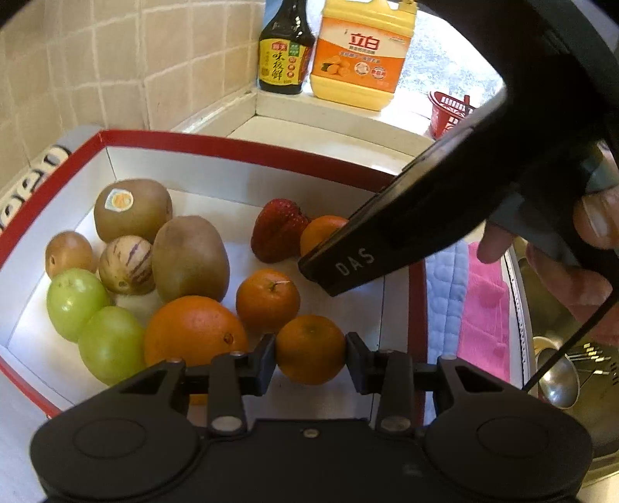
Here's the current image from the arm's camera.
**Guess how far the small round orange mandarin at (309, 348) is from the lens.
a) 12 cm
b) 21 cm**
a)

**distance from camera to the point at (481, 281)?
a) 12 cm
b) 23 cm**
b)

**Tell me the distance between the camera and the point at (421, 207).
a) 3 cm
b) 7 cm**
b)

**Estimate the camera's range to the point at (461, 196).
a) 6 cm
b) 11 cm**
a)

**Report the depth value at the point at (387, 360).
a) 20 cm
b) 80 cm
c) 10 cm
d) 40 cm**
c)

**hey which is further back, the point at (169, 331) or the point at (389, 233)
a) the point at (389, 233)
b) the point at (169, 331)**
b)

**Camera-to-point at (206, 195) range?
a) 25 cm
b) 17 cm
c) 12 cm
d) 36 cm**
a)

